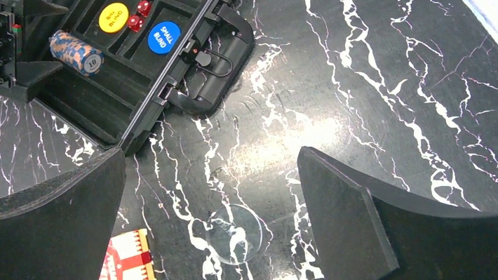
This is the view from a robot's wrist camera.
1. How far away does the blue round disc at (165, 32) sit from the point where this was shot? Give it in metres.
Approximately 0.418 metres.
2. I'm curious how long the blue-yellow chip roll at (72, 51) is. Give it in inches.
Best guess, 3.2 inches.
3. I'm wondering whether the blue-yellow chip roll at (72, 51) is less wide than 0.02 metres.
Nope.
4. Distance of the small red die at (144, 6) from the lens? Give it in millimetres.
It's 425 millimetres away.
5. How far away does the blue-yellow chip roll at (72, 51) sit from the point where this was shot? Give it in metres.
0.409 metres from the camera.
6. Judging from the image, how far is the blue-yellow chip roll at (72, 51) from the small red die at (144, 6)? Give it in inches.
I'd say 4.6 inches.
